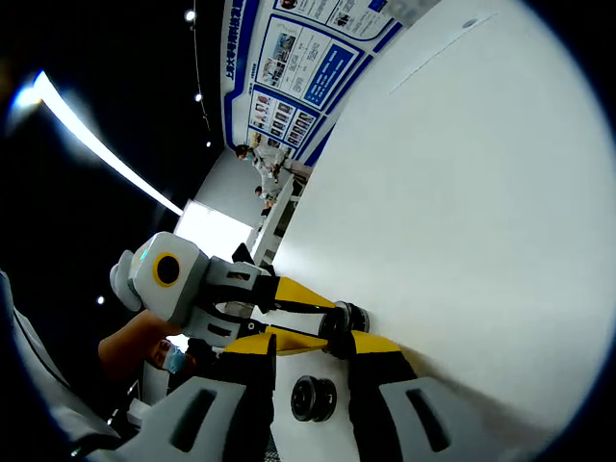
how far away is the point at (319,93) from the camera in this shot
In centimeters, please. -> 209.0 cm
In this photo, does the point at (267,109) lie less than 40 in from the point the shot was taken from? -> no
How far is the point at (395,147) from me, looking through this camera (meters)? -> 0.209 m
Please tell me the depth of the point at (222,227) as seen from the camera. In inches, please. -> 151.8 in
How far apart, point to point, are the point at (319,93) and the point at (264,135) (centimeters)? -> 153.0 cm
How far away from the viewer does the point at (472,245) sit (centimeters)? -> 8.3 cm
